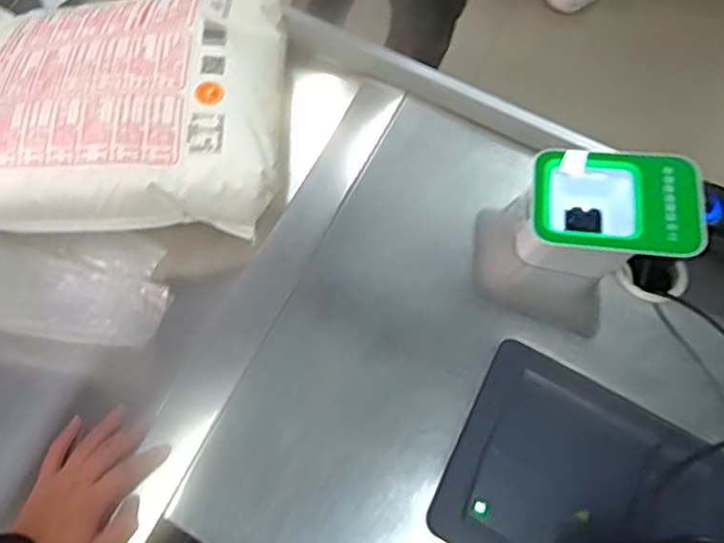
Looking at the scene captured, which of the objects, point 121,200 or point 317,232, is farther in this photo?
point 317,232

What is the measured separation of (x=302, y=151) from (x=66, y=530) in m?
0.45

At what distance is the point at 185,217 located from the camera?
28.01 inches

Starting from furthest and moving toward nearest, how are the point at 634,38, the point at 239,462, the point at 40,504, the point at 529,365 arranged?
the point at 634,38 → the point at 529,365 → the point at 239,462 → the point at 40,504

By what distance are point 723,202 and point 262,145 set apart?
456mm

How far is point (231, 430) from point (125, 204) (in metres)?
0.24

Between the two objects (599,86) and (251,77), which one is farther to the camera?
(599,86)

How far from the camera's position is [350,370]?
2.322 feet

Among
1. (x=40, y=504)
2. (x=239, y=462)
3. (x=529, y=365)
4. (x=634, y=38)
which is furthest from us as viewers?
(x=634, y=38)

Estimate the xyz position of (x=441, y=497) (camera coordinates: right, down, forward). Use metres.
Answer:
(0.061, 0.195, 0.675)

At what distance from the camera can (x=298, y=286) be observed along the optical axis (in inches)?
27.94

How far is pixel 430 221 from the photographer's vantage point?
76.6 centimetres

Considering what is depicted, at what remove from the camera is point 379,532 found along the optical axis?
2.184 feet

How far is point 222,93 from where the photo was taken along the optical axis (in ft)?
2.28

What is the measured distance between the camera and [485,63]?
208.9cm

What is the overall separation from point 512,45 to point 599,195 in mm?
1428

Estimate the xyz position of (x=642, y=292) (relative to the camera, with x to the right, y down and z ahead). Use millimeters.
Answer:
(270, 14, 777)

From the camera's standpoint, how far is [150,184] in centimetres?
65.7

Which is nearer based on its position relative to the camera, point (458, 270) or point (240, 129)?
point (240, 129)

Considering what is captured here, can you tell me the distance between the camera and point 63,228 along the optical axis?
684 mm

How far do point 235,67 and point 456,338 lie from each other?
360 mm

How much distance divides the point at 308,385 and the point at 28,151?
1.227ft

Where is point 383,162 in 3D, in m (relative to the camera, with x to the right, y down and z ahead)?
(0.019, -0.123, 0.772)
